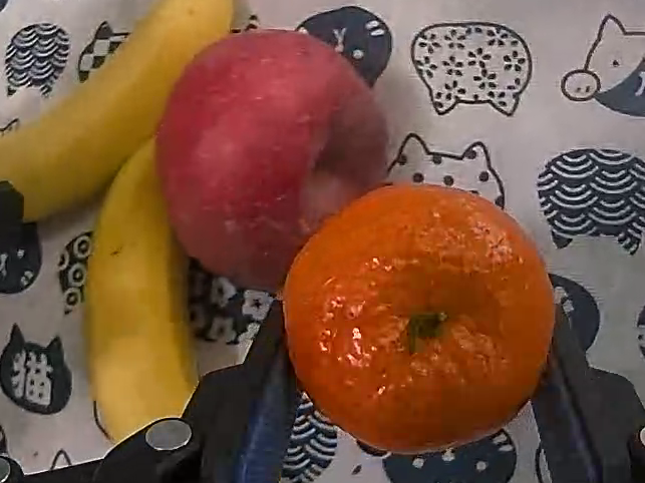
> Confirm or deny: the orange at pixel 416,299 is wider than 2 centimeters. Return a boolean.
true
> Is the orange at pixel 416,299 or is the banana at pixel 59,158 the farther one from the camera?
The farther one is the banana.
> Give me the direct distance from the banana at pixel 59,158 to the orange at pixel 416,299. A rough figure will do.
I'd say 17 centimeters.
